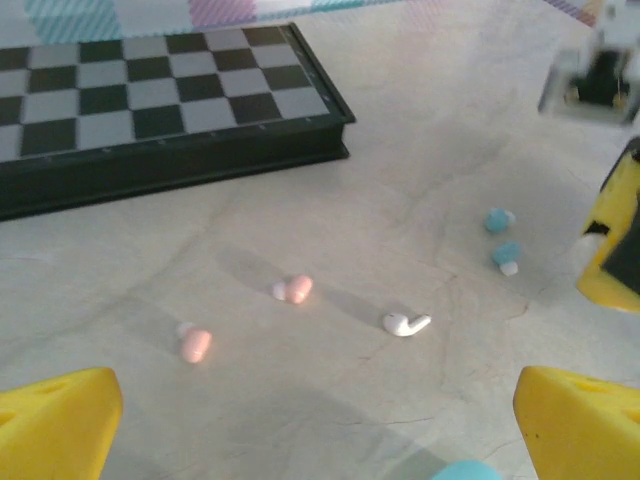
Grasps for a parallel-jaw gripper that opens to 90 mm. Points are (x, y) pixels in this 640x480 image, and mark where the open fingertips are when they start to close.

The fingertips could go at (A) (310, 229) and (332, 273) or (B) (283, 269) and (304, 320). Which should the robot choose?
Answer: B

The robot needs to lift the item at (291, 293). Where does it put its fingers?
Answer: [[286, 271], [300, 320]]

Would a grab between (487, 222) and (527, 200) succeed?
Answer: No

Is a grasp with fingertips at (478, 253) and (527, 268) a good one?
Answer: Yes

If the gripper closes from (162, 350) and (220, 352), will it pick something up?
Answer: Yes

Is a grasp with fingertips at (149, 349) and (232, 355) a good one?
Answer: Yes

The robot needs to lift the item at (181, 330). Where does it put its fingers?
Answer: [[159, 344], [225, 346]]

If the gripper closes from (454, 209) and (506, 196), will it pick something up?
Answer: No

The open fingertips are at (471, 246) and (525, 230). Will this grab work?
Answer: No

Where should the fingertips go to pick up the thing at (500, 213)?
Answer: [[478, 208], [515, 238]]

